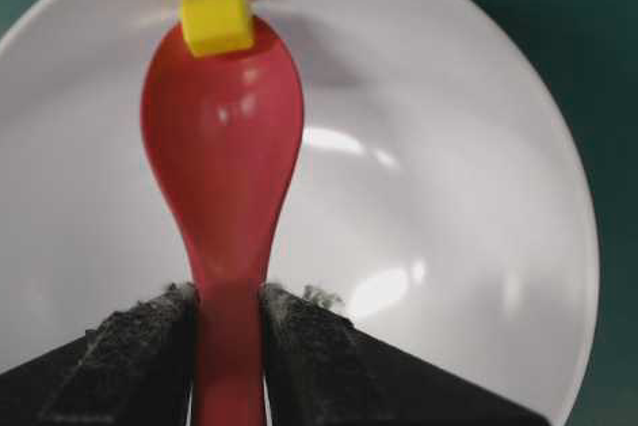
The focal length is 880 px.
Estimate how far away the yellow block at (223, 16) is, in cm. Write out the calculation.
Actual size ≈ 1.5 cm
Opposite edges: (182, 24), (251, 12)
Size in the image = sqrt((251 - 182)^2 + (24 - 12)^2) = 70 px
Depth = focal length * actual size / size in the image = 880 * 1.5 / 70 = 18.9 cm
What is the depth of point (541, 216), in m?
0.192
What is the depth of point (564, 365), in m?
0.183
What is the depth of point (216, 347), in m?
0.158
